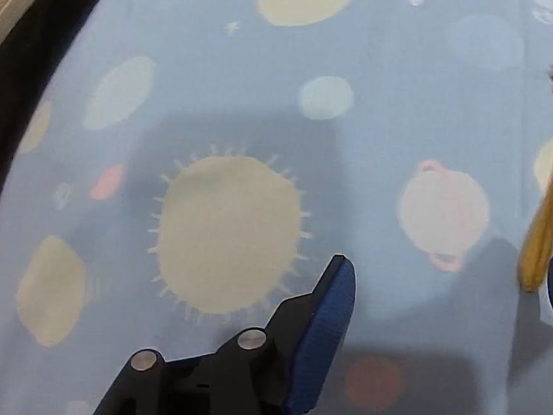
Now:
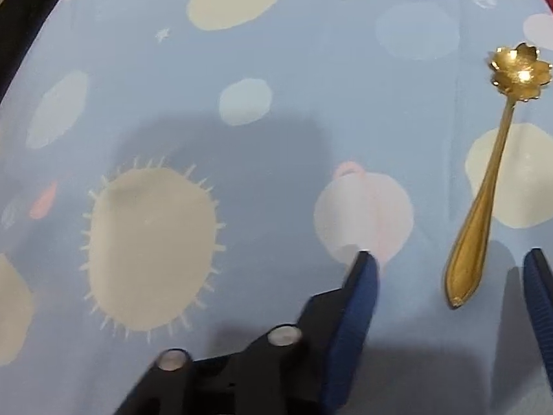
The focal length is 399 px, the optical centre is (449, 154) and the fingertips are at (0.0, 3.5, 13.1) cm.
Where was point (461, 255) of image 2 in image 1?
[531, 249]
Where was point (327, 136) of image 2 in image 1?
[404, 135]
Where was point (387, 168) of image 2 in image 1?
[465, 167]
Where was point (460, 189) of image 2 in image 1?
[529, 189]
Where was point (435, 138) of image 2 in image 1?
[506, 142]
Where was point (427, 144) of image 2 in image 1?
[499, 147]
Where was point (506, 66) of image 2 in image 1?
out of view
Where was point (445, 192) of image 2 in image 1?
[517, 192]
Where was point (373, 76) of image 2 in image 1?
[446, 81]
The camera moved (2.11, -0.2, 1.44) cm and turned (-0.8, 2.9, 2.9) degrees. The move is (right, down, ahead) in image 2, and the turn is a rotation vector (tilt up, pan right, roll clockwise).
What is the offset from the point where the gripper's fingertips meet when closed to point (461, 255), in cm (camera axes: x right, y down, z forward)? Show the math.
Match in image 1: (531, 249)
Lens distortion: small
Without the rotation = (531, 249) rotated by (0.8, -2.9, -2.9) degrees = (514, 239)
Disparity in x = 514 − 461 = 53 px
Pixels from centre = 514 − 449 = 65 px
Depth = (focal length × move right − pixels from centre × move ahead) / disparity = (399 × 2.11 − 65 × 1.44) / 53 = (841.89 − 93.6) / 53 = 748.29 / 53 = 14.1 cm
Right of the camera = (x − centre x) × depth / focal length = (461 − 449) × 14.1 / 399 = 0.4 cm
Down from the camera = (y − centre y) × depth / focal length = (255 − 154) × 14.1 / 399 = 3.6 cm
Offset = (right, down, depth) − fingertips = (0.4, 3.6, 14.1) − (0.0, 3.5, 13.1) = (0.4, 0.1, 1.0) cm
If I closed now, would that point be between the fingertips? maybe
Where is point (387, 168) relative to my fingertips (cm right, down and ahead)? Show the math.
Match in image 1: (465, 167)
Lens distortion: small
Without the rotation = (465, 167) rotated by (0.8, -2.9, -2.9) degrees = (445, 161)
Disparity in x = 445 − 387 = 58 px
Pixels from centre = 445 − 449 = -4 px
Depth = (focal length × move right − pixels from centre × move ahead) / disparity = (399 × 2.11 − (-4) × 1.44) / 58 = (841.89 − (-5.76)) / 58 = 847.65 / 58 = 14.6 cm
Right of the camera = (x − centre x) × depth / focal length = (387 − 449) × 14.6 / 399 = -2.3 cm
Down from the camera = (y − centre y) × depth / focal length = (168 − 154) × 14.6 / 399 = 0.5 cm
Offset = (right, down, depth) − fingertips = (-2.3, 0.5, 14.6) − (0.0, 3.5, 13.1) = (-2.3, -3.0, 1.5) cm
If I closed now, would that point be between the fingertips? no
